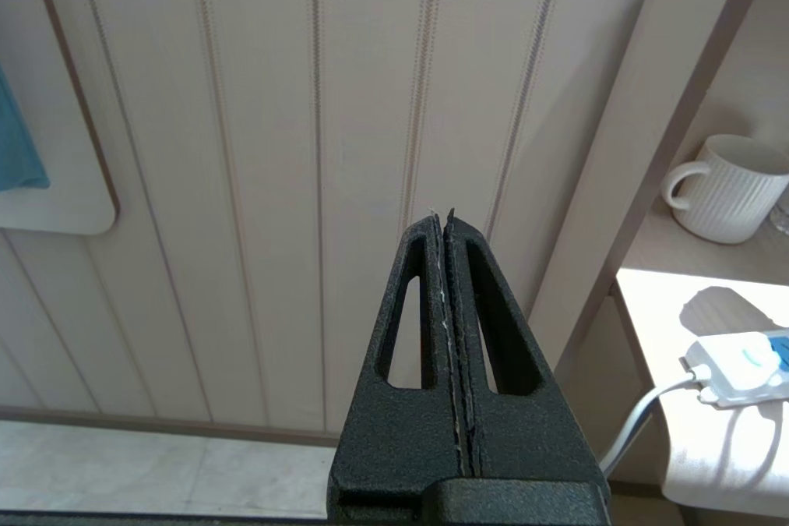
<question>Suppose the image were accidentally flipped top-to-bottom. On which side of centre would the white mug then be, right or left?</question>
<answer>Right.</answer>
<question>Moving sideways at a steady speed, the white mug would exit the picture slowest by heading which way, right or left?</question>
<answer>Left.</answer>
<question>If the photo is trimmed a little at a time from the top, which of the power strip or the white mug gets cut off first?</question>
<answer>The white mug.</answer>
